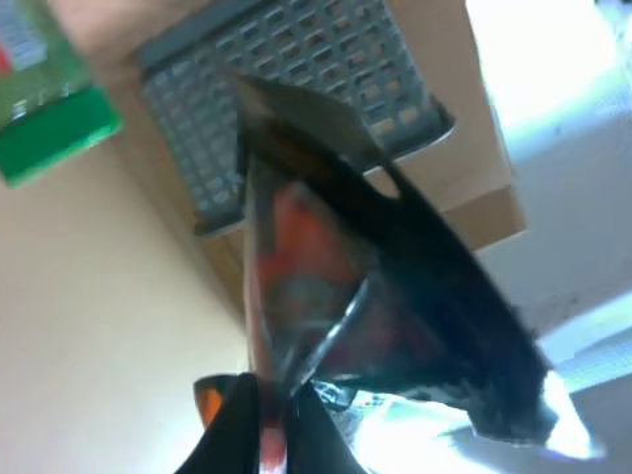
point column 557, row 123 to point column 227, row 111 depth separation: 191 cm
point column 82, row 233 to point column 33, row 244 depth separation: 12 cm
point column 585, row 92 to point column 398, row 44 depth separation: 186 cm
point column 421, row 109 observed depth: 57 cm
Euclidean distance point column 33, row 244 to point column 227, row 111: 37 cm
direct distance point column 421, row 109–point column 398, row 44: 9 cm
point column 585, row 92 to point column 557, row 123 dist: 19 cm
